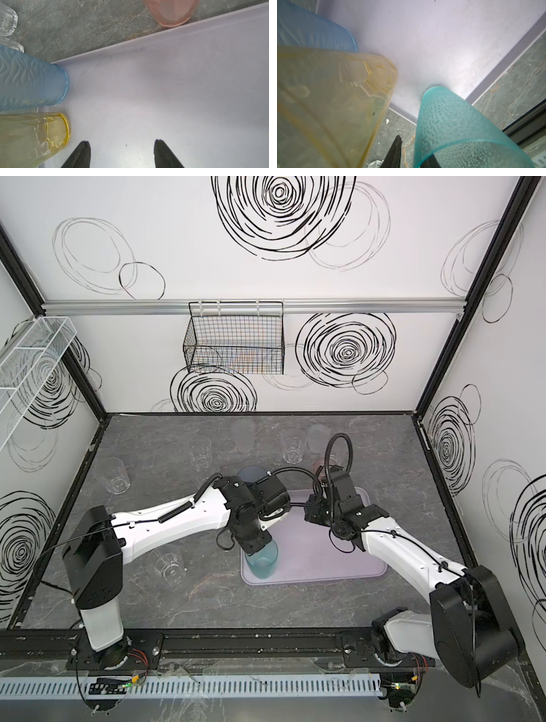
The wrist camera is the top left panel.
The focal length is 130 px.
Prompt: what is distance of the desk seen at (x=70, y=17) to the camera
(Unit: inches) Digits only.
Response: 9.3

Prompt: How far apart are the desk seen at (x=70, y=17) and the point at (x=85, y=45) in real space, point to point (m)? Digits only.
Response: 0.071

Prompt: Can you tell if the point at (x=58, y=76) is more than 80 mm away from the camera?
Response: yes

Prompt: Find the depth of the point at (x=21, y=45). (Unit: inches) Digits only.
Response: 10.9

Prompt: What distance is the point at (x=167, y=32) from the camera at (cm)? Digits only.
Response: 16.7

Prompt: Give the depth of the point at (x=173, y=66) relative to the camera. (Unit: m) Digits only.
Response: 0.175

